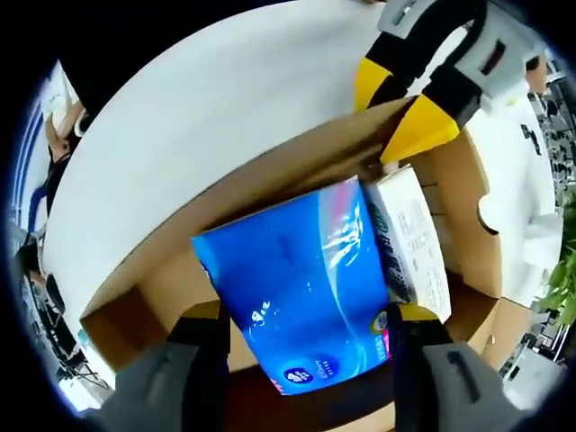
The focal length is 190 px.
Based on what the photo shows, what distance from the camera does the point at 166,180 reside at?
140 mm

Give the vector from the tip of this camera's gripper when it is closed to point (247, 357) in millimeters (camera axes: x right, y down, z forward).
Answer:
(-65, 86, 23)

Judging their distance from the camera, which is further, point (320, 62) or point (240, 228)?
point (320, 62)

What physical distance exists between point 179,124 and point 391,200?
0.620 feet

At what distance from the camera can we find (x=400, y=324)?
0.240ft

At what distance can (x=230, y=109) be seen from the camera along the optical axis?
144 mm

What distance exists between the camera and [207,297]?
0.145 m

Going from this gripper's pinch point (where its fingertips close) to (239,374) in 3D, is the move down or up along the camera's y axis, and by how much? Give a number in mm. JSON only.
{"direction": "down", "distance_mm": 110}

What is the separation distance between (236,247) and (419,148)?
104mm

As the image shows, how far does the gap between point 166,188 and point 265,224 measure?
0.121 meters

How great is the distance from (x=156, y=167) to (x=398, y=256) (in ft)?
0.692

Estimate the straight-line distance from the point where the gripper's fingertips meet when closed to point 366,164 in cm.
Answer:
11.6

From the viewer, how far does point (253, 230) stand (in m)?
0.091

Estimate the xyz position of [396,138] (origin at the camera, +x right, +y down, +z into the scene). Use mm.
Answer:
(49, -41, 81)

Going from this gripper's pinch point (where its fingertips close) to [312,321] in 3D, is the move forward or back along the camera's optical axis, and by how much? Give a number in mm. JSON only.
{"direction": "back", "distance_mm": 36}

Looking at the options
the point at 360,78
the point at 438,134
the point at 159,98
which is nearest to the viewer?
the point at 438,134

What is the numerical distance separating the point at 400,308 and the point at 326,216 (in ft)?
0.216

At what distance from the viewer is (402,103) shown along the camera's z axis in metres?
0.064

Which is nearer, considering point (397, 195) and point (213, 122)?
point (397, 195)

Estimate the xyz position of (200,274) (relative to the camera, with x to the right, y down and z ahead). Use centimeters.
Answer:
(-8.7, 4.8, 14.4)

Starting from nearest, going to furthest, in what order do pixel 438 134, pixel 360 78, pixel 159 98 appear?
pixel 438 134
pixel 360 78
pixel 159 98

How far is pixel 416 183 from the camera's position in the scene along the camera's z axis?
0.090 metres

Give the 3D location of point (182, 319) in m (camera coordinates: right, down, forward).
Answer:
(-0.062, 0.052, 0.075)

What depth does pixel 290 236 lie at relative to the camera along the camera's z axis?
9.1cm

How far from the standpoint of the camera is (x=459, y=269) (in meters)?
0.113

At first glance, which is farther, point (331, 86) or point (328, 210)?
point (331, 86)

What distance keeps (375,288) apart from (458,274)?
0.095 metres
